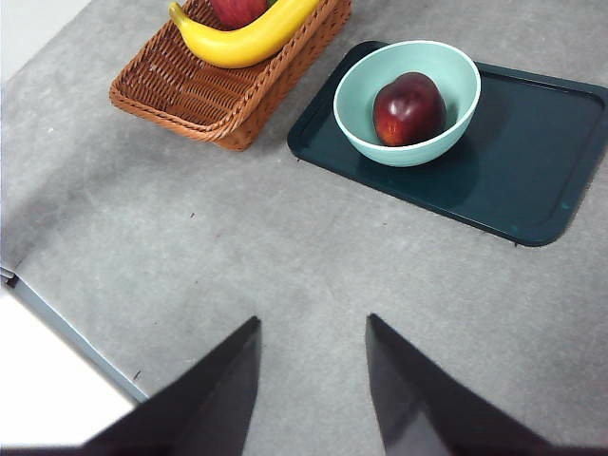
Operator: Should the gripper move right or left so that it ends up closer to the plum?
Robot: Right.
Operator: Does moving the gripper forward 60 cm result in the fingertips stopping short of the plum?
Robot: No.
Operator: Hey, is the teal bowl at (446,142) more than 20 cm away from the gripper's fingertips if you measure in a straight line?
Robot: Yes.
